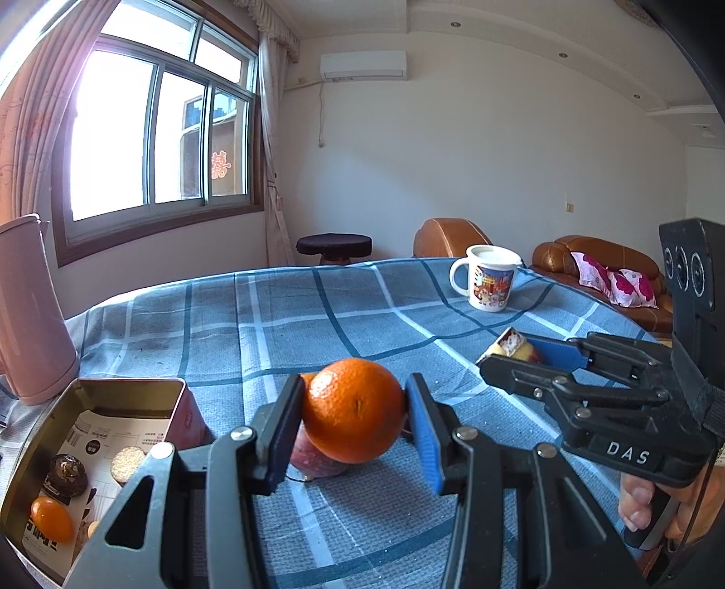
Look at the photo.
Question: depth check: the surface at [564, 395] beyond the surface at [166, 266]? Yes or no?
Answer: No.

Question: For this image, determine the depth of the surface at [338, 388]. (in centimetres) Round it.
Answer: 10

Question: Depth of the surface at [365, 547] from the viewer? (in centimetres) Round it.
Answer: 12

